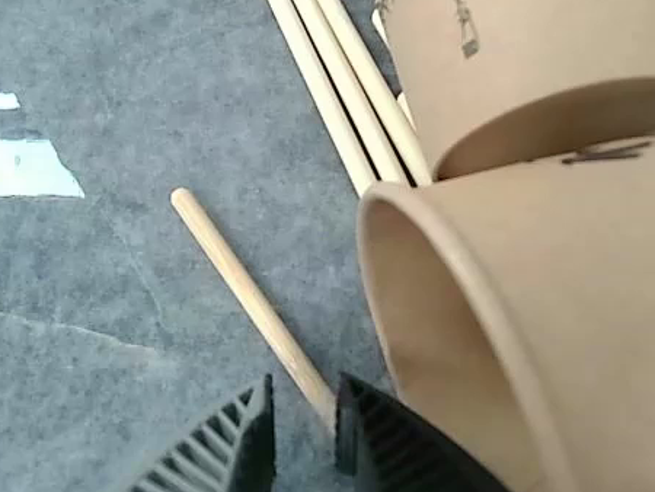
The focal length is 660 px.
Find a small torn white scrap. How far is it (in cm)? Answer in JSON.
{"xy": [24, 166], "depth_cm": 16.7}
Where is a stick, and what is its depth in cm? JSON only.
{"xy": [256, 304], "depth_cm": 15.4}
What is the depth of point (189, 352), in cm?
15.3
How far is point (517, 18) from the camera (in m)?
0.11
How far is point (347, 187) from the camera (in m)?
0.16
